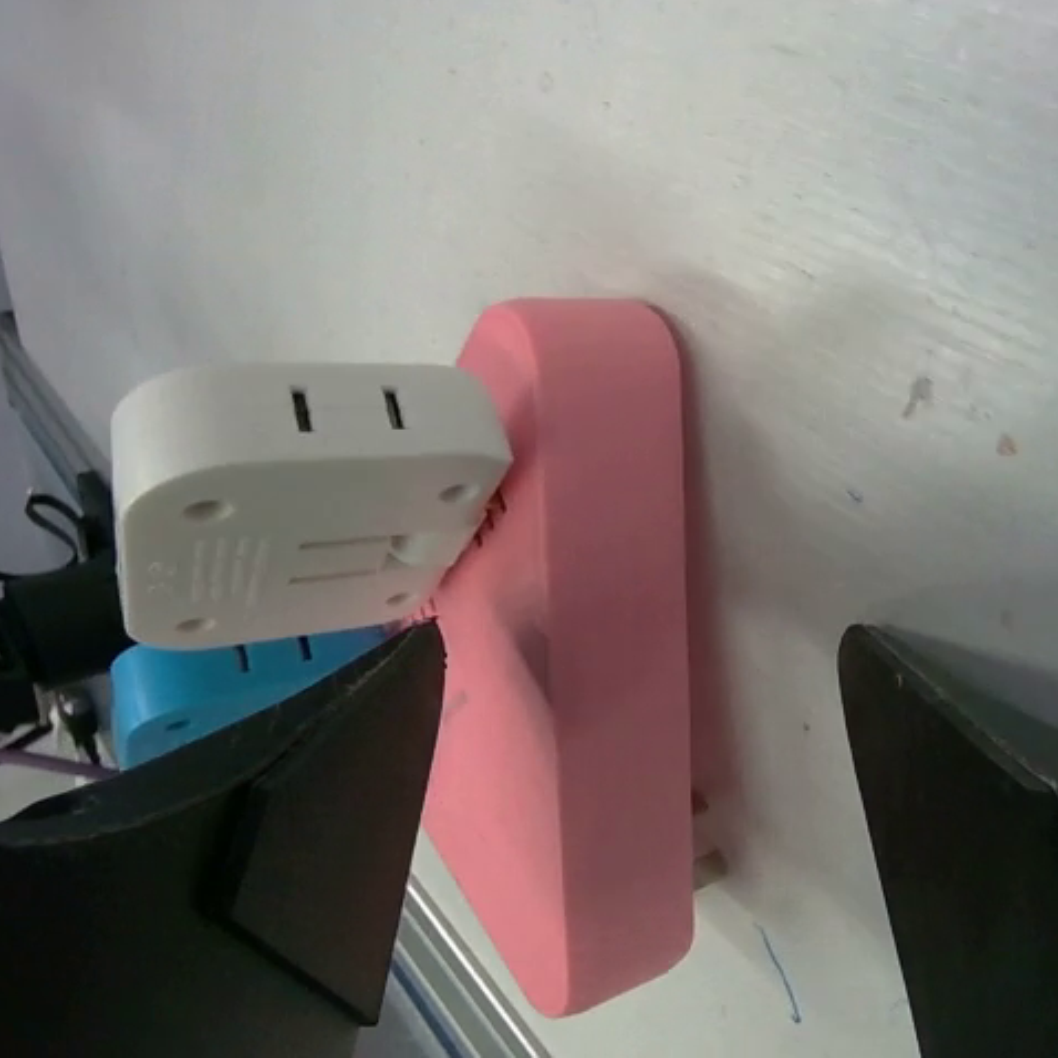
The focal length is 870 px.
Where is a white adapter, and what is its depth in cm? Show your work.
Position in the image: (295, 499)
Edge pixels: (116, 511), (494, 490)
Apparent size = sqrt((494 - 116)^2 + (511 - 490)^2) = 379 px
True size: about 5.4 cm
Distance = focal length * true size / apparent size = 870 * 5.4 / 379 = 12.4 cm
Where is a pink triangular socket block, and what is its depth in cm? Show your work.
Position in the image: (556, 820)
Edge pixels: (557, 302), (557, 1014)
Apparent size = 1014 - 302 = 712 px
True size: about 13.4 cm
Distance = focal length * true size / apparent size = 870 * 13.4 / 712 = 16.4 cm
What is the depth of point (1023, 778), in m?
0.081
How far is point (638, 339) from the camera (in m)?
0.152
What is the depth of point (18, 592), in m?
0.436
